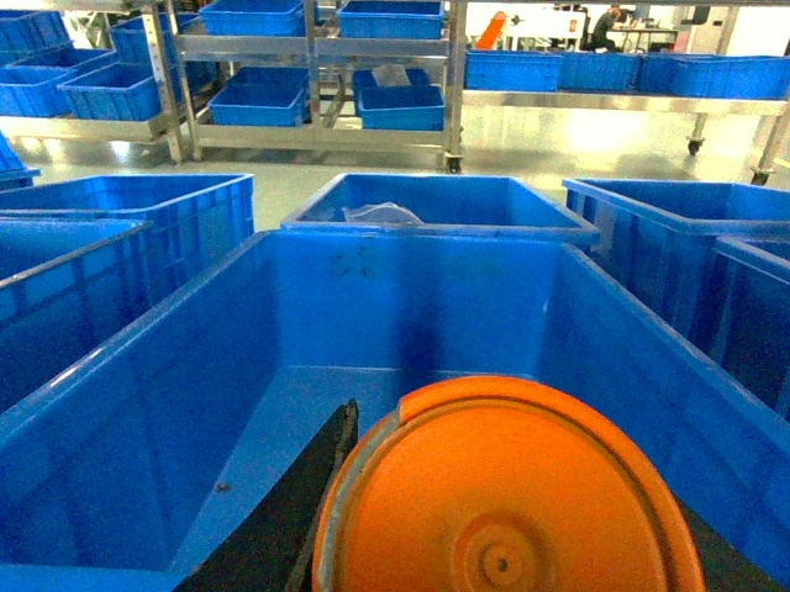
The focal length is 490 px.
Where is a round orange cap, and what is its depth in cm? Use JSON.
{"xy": [507, 493], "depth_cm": 6.1}
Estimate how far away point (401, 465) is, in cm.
6.6
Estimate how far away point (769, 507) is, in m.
0.203
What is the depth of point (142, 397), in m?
0.274
